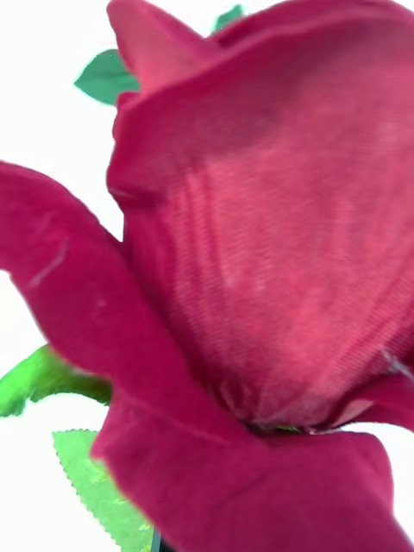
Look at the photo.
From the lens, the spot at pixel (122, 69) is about 282 mm away.
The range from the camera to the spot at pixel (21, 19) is 301 mm.
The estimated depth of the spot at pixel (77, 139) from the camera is 294 mm.
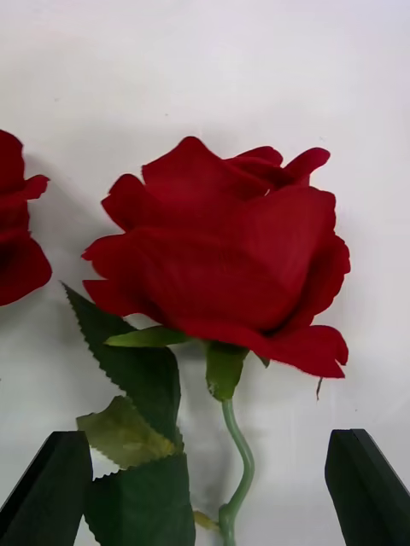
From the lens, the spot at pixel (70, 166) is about 148 mm away.
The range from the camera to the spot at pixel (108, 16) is 151 mm.
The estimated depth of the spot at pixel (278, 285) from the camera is 91 mm.
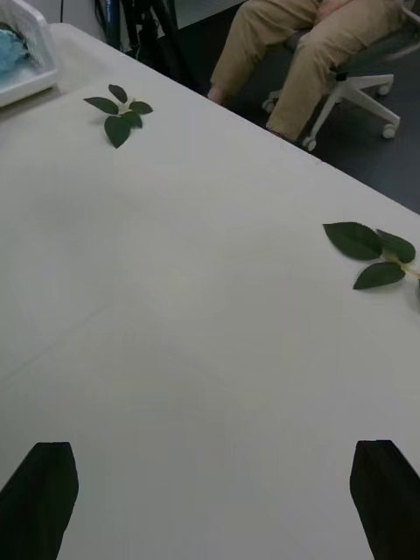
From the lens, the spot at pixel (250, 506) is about 274 mm away.
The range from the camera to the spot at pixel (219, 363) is 343 mm.
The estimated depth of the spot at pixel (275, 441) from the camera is 299 mm.
